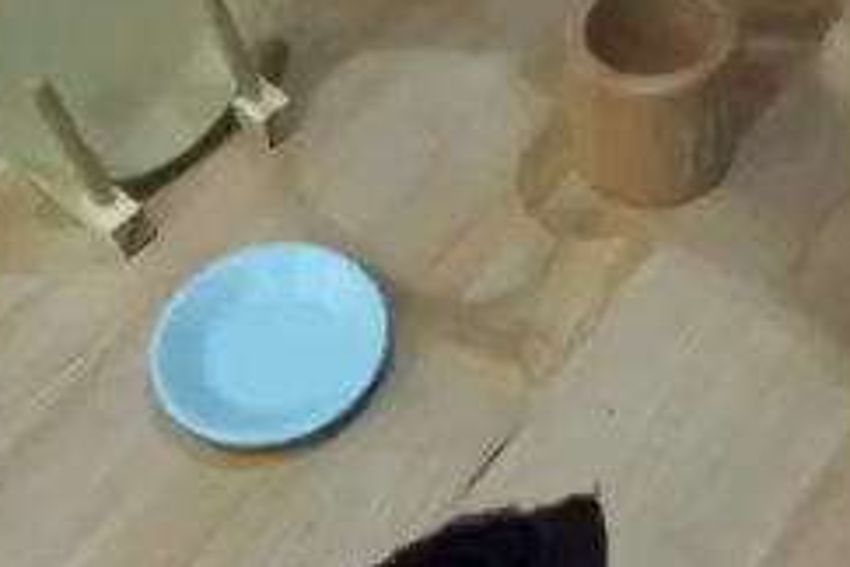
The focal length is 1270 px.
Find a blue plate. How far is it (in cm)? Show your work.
Pixel: (274, 320)
Opposite edges: (152, 344), (386, 344)
Apparent span = 386 - 152 = 234 px
True span: about 7.8 cm
Distance from the camera = focal length * true span / apparent span = 1270 * 7.8 / 234 = 42.3 cm
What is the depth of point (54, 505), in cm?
40.8
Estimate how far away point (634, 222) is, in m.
0.454
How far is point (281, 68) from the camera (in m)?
0.498
